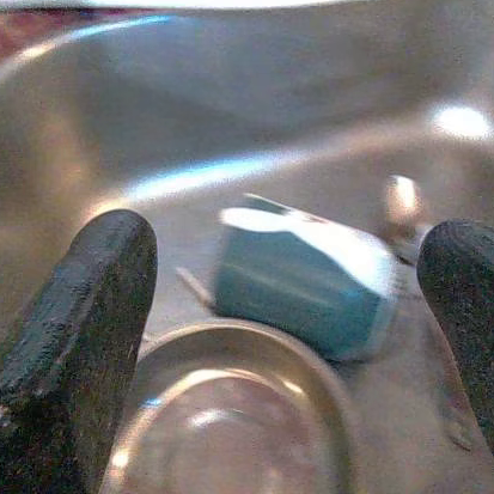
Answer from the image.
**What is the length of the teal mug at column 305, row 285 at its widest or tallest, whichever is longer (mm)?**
It comes to about 100 millimeters.

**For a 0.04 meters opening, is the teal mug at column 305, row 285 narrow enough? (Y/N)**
N

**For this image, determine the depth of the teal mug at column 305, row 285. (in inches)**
About 10.1 inches.

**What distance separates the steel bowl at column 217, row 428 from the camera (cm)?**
The camera is 24.9 centimeters from the steel bowl at column 217, row 428.

